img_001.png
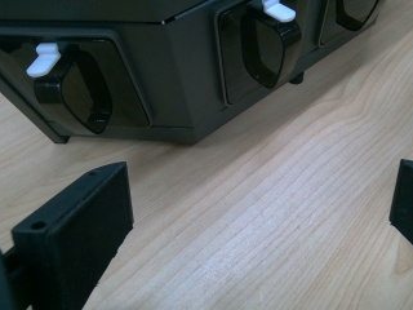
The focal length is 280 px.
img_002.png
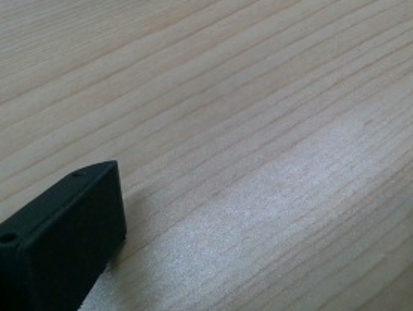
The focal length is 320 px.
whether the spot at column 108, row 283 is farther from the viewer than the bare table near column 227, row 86 no
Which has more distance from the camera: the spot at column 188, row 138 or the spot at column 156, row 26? the spot at column 156, row 26
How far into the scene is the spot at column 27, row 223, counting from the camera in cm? ~6.5 centimetres
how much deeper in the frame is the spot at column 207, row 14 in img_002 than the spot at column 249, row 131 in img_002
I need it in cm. ~3.4 centimetres
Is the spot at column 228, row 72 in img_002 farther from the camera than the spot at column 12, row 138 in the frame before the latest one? no
